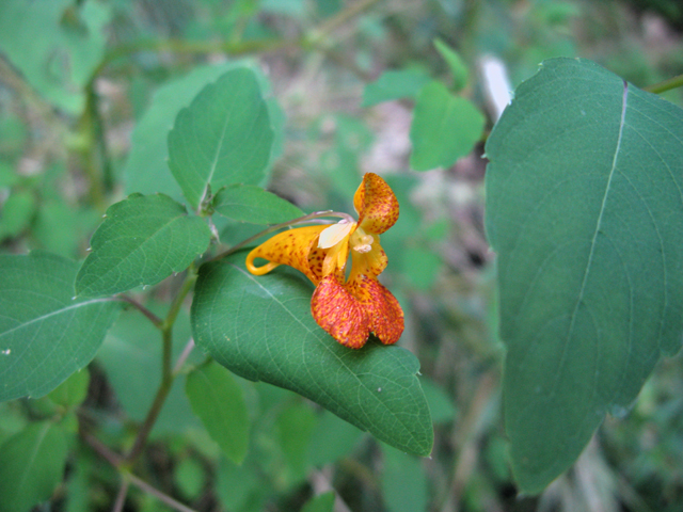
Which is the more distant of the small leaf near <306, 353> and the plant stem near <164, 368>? The plant stem.
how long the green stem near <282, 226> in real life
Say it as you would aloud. Two centimetres.
